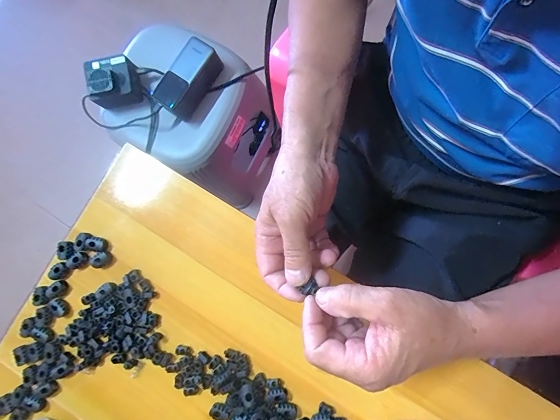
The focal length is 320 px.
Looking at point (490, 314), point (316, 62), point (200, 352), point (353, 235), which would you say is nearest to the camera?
point (490, 314)

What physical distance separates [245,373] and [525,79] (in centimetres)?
37.6

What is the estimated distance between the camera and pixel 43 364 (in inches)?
15.09

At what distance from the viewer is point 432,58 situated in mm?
275

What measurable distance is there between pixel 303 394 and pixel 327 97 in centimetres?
31.5

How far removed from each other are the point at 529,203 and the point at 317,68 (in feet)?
0.964

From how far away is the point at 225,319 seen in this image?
0.371 metres

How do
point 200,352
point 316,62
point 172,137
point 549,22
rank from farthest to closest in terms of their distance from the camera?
point 172,137 > point 200,352 > point 316,62 > point 549,22

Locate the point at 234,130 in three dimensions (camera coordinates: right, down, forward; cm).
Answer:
(-8.6, -15.3, 62.0)

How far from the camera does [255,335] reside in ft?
1.198

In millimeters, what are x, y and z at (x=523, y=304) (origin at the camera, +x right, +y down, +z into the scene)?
(192, 75, 241)

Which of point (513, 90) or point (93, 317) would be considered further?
point (93, 317)

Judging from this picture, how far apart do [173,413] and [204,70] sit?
508 mm

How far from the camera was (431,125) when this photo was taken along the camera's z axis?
0.336 m

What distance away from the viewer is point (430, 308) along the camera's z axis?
22.8 cm

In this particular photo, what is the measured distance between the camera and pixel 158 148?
61.8 centimetres

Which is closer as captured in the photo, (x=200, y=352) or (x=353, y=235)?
(x=200, y=352)

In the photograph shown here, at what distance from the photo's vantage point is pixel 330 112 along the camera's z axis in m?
0.300

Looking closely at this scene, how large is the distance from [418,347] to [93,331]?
1.143 feet

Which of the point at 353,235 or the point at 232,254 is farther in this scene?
the point at 353,235

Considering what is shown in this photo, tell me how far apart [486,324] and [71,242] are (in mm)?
431

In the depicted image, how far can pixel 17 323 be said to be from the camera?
0.394 m

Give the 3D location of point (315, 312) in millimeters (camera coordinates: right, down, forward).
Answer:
(29, 81, 254)
